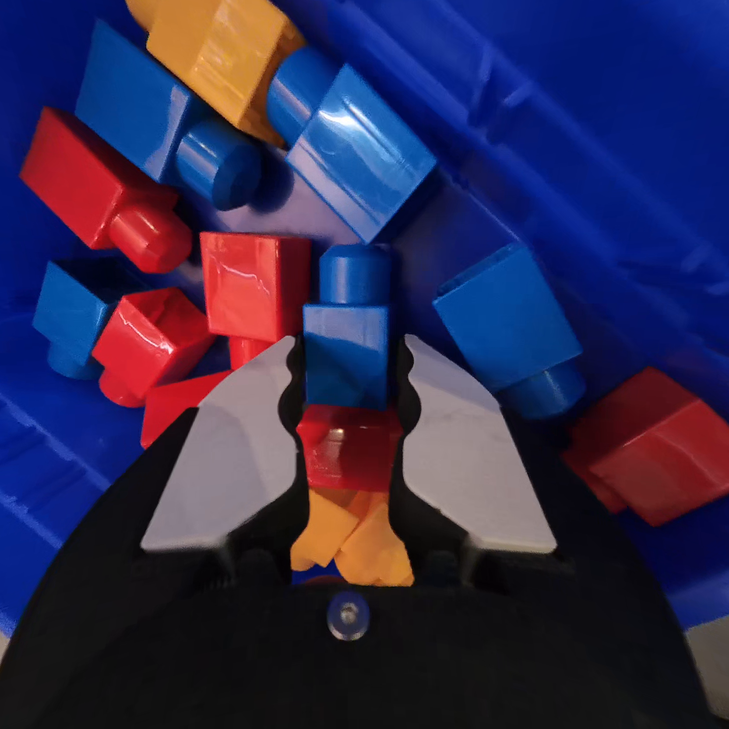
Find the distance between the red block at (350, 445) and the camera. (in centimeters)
13.9

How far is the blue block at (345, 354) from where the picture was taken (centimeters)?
12.5

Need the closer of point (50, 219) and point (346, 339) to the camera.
point (346, 339)

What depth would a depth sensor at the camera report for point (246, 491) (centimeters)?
6.9

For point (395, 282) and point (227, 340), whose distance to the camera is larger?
point (227, 340)

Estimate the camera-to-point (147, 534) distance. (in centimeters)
6.1

